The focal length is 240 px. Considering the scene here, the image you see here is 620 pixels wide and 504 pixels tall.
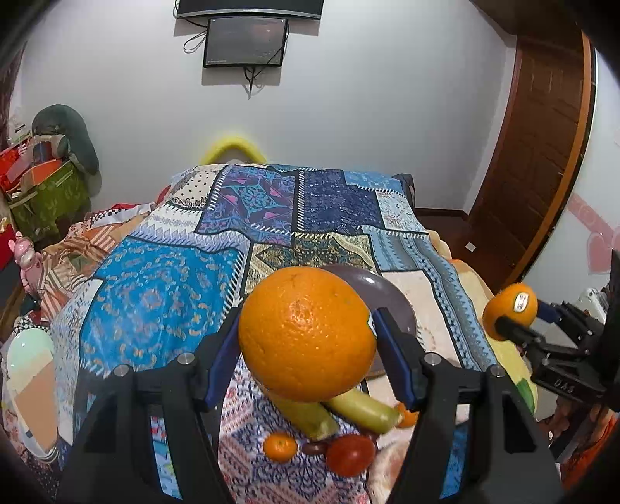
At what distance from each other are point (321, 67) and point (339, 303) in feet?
4.477

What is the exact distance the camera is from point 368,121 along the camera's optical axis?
1288mm

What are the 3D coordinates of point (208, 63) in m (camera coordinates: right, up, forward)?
(-0.494, 0.894, 0.807)

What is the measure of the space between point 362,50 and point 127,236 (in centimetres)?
142.0

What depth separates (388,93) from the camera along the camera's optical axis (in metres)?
1.181

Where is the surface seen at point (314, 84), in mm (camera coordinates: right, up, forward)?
(19, 900, 1078)

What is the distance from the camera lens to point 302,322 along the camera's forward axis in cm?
9.1

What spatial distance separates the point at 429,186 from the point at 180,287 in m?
1.938

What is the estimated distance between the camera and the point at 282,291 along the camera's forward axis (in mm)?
101

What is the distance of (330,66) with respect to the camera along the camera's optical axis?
3.345 ft

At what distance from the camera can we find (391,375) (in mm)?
80

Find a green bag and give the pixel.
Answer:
(47, 190)

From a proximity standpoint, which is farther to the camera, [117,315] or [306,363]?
[117,315]

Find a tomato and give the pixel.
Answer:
(351,454)

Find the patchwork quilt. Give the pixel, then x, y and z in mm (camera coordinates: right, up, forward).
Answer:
[163, 295], at (-203, -62, 279)

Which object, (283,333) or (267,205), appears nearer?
(283,333)

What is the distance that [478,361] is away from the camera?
28.4cm

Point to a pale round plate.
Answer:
[27, 349]

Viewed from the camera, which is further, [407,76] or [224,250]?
[407,76]

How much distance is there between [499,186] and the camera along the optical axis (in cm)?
155.1

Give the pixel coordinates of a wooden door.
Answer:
(543, 155)

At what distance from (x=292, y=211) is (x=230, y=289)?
0.264 m
